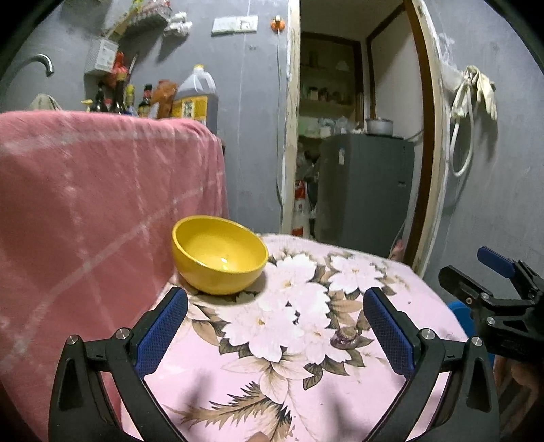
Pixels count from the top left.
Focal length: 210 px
### What distance is the surface at (201, 149) from the camera at?
A) 20.8 centimeters
B) 38.3 centimeters
C) 11.3 centimeters
D) 70.6 centimeters
B)

### Which is closer: the surface at (220, 372), the surface at (344, 308)?
A) the surface at (344, 308)
B) the surface at (220, 372)
B)

### Depth reading at the surface at (248, 99)?
A) 28.4 centimeters
B) 132.6 centimeters
C) 61.3 centimeters
C)

### The surface at (165, 139) is how far from the surface at (248, 99)?
A) 30.7 centimeters
B) 19.5 centimeters
C) 48.5 centimeters
C)

### What is the distance between the camera and the surface at (390, 78)?
A) 114.8 centimeters
B) 74.1 centimeters
A)

